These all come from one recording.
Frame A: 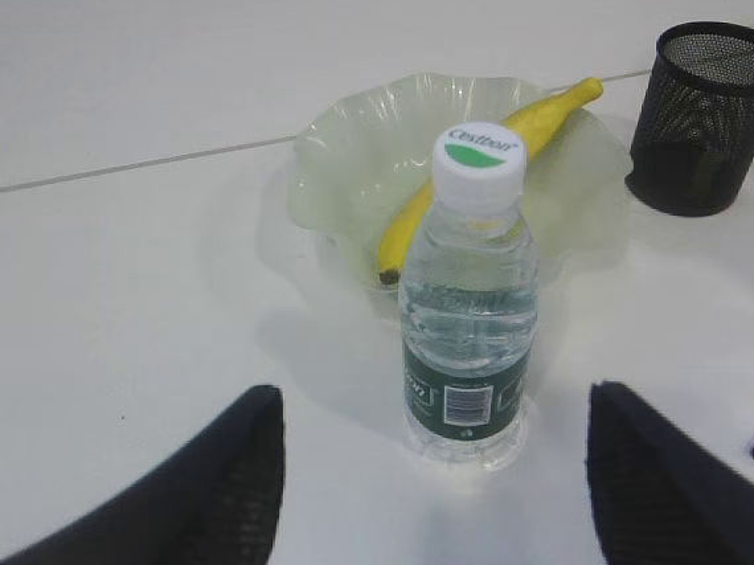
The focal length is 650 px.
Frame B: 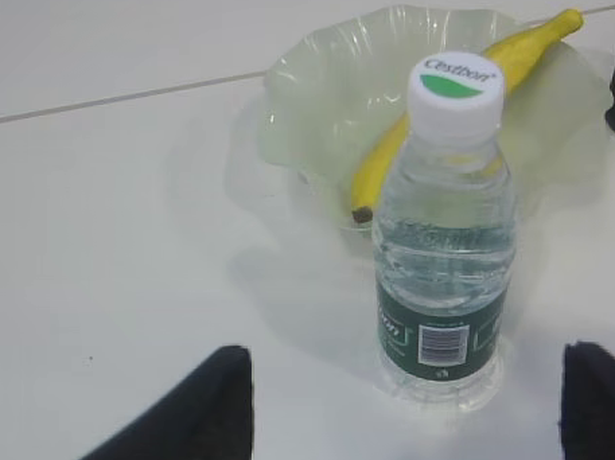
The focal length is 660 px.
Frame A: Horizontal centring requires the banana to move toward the left.
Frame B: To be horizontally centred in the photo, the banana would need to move left.
